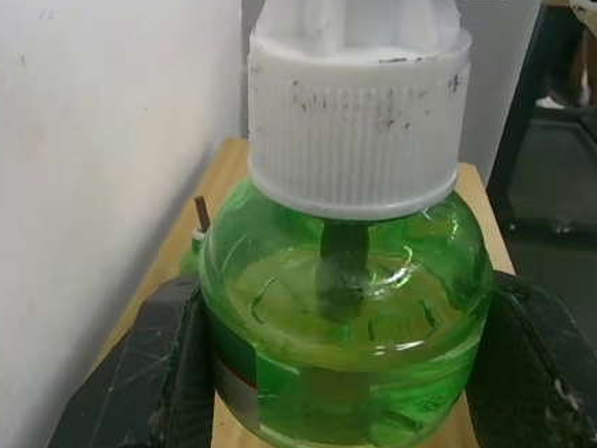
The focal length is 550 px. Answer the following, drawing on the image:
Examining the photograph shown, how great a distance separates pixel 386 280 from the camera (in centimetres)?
6.9

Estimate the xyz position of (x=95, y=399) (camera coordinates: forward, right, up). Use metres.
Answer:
(0.062, -0.023, -0.020)

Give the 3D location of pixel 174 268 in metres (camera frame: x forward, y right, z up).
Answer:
(0.434, -0.100, -0.035)

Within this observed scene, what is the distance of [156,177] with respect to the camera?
1.507 feet

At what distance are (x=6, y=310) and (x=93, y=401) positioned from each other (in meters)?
0.257

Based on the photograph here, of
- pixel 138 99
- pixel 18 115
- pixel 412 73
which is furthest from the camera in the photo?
pixel 138 99

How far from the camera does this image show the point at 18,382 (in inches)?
11.77

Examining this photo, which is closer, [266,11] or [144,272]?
[266,11]

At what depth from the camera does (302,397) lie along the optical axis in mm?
72

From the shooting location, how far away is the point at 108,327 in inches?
15.78

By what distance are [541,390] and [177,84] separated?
1.518 ft

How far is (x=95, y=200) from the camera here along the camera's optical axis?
0.365m

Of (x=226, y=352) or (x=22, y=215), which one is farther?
(x=22, y=215)

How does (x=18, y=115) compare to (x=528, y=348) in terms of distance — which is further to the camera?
(x=18, y=115)

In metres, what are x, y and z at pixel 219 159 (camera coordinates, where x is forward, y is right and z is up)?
(0.603, -0.088, 0.072)

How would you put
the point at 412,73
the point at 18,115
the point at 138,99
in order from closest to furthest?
1. the point at 412,73
2. the point at 18,115
3. the point at 138,99

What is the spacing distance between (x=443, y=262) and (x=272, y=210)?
2.3 cm

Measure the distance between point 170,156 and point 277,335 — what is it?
1.437 feet

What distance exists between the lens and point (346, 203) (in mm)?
63

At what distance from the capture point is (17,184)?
27.9 cm

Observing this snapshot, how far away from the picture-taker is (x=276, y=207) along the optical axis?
7.0cm

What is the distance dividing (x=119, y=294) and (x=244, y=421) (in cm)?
35.8
